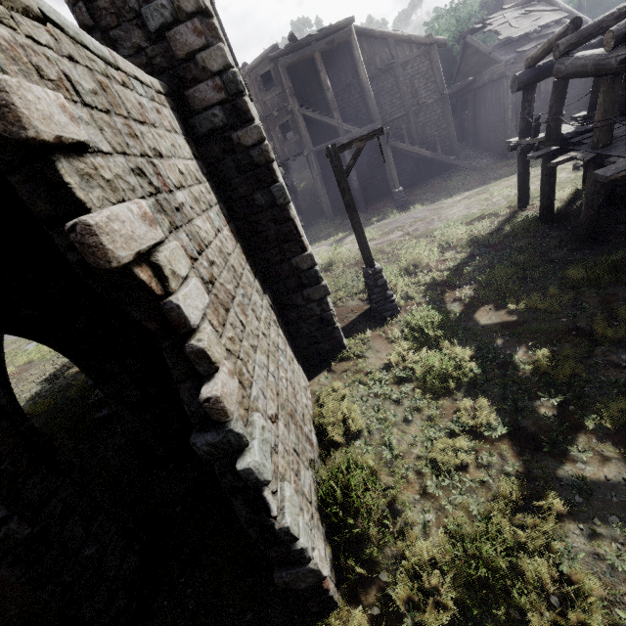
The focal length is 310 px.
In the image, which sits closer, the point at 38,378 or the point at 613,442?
the point at 613,442

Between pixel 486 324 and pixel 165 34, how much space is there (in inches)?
366

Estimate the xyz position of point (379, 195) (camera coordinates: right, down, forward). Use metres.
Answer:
(5.10, -9.11, 24.19)

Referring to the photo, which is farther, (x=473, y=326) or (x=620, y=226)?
(x=620, y=226)

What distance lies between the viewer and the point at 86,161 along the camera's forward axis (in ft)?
8.10

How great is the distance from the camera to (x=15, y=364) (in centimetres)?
1548

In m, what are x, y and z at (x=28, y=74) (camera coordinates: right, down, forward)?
(-2.00, -1.68, 2.20)

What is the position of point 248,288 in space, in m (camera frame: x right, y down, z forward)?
(-1.21, -0.47, 5.92)

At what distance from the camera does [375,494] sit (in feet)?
16.4

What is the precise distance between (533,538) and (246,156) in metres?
7.98

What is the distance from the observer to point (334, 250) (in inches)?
597

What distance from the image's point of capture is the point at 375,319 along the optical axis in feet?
33.1

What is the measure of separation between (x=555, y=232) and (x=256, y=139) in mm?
10860

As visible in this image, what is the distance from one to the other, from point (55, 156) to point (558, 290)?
10.2 m

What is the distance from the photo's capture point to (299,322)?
8234 millimetres

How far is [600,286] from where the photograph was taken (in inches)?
315

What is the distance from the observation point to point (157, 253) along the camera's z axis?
111 inches

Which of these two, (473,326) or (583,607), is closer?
(583,607)

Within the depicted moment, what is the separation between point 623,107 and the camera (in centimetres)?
989

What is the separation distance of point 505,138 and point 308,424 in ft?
78.2

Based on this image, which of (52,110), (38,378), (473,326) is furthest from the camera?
(38,378)

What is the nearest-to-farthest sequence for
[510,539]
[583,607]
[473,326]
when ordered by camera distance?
1. [583,607]
2. [510,539]
3. [473,326]

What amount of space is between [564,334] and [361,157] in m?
19.9
